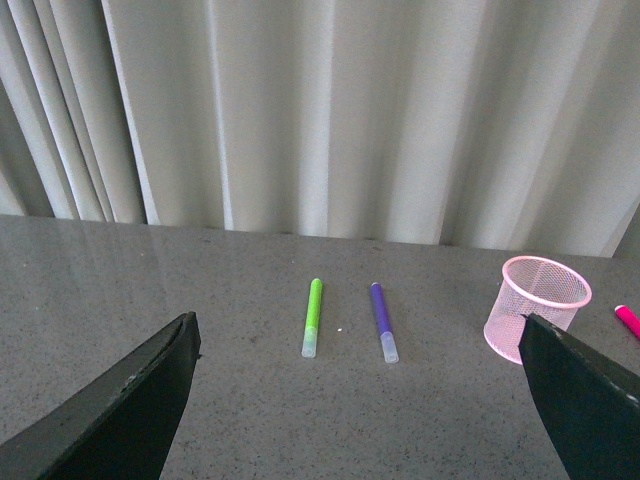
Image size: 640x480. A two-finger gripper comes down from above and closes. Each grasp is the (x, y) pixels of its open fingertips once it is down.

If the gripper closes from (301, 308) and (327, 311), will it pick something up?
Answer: Yes

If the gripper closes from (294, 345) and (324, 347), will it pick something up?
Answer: No

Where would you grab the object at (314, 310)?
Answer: [[299, 315], [327, 317]]

